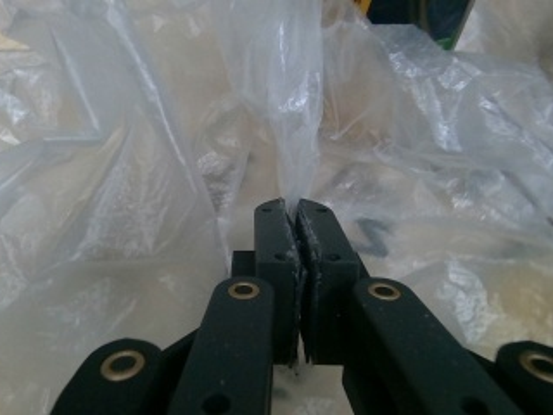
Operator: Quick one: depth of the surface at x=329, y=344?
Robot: About 78 mm
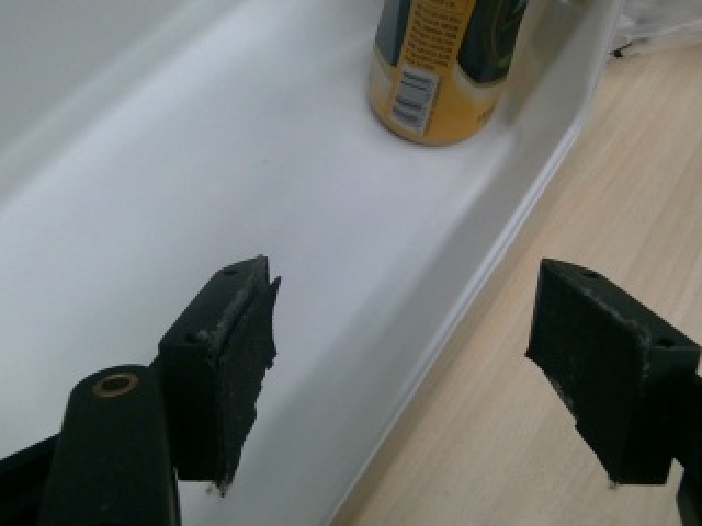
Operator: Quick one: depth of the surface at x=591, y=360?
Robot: About 81 mm
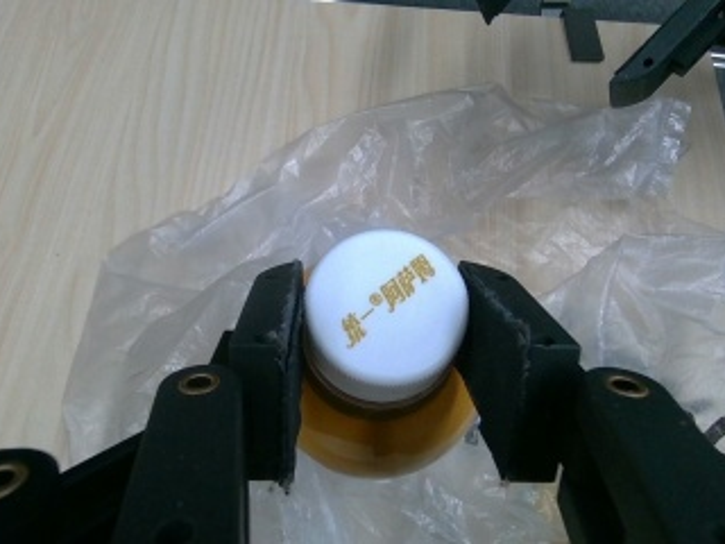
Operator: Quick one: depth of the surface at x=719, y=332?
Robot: About 230 mm
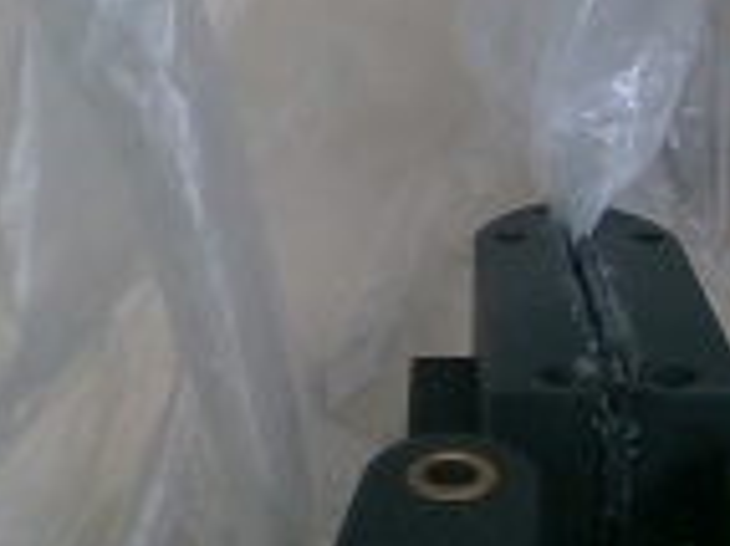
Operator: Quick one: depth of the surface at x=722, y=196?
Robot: About 146 mm
